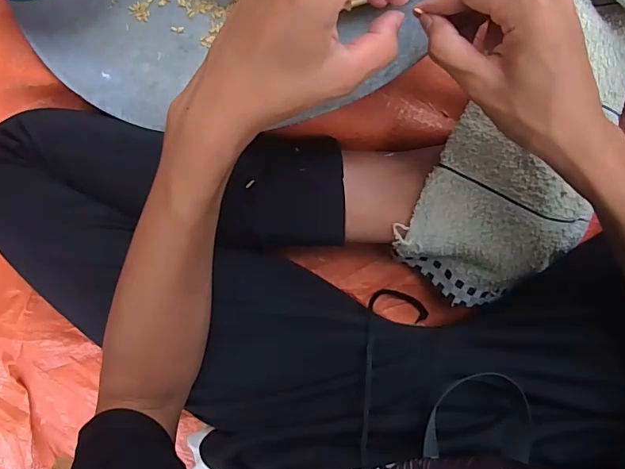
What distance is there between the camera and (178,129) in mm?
253

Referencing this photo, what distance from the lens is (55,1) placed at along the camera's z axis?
0.382m

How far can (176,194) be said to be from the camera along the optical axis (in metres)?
0.260

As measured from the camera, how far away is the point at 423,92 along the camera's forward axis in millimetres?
393

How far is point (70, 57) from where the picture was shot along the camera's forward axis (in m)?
0.389

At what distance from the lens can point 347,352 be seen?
37.4 cm

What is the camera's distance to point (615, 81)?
300 millimetres

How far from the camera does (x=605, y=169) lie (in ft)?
0.746

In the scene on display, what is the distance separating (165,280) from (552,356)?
308 mm

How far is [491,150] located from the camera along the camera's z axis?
0.347 metres

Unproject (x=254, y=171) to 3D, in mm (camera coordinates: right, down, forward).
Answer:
(-43, -46, 361)

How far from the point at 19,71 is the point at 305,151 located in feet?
0.982

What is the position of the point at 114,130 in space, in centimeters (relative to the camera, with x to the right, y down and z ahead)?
(-16.7, -8.5, 38.0)

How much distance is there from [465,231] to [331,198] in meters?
0.107

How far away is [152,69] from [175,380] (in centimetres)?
25.7

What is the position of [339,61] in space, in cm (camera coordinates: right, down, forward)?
(1.3, -8.6, 23.3)
